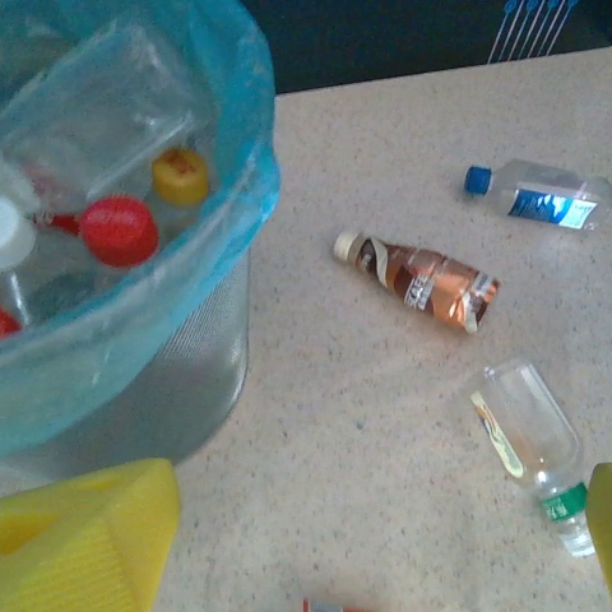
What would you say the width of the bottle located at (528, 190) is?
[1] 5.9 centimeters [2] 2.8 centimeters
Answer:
1
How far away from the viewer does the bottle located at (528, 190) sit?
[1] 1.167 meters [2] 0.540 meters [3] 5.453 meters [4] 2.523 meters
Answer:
2
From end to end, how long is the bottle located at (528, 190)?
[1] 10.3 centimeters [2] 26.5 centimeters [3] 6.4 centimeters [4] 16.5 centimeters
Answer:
4
